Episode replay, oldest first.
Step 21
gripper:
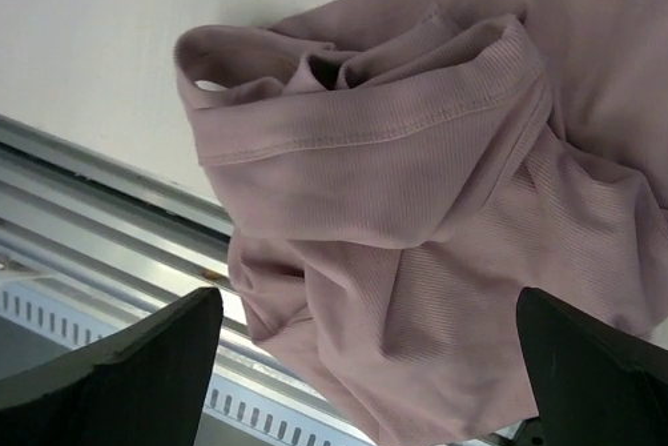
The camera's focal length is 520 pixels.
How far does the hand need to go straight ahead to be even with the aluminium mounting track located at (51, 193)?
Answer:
170 mm
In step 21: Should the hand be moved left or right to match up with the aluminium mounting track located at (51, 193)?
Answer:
left
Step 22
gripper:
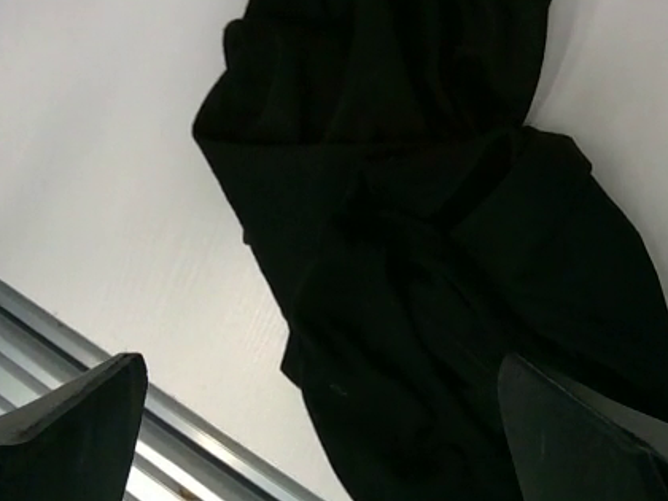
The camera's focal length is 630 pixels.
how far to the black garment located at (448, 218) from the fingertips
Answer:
133 mm
